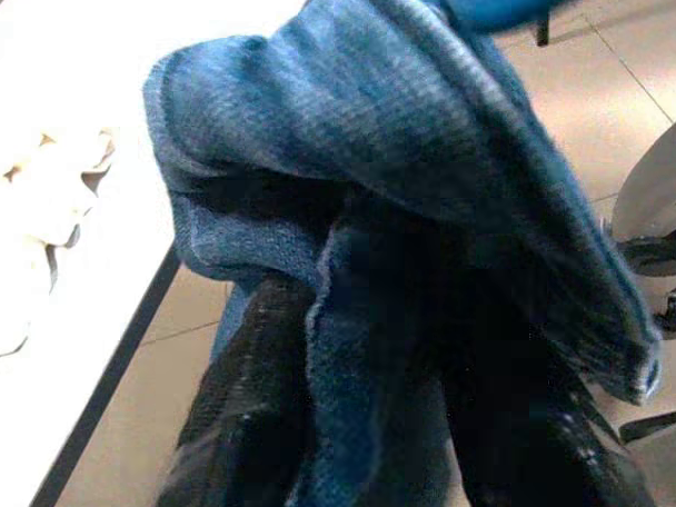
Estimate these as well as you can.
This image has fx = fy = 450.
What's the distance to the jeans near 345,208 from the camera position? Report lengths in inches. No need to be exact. 3 in
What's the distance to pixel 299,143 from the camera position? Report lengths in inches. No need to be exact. 2 in
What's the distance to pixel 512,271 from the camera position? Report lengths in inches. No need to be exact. 3 in
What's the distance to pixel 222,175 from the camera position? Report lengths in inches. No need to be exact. 3 in
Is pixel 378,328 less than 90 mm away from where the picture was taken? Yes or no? Yes
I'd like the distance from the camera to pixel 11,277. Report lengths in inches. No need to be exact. 13 in
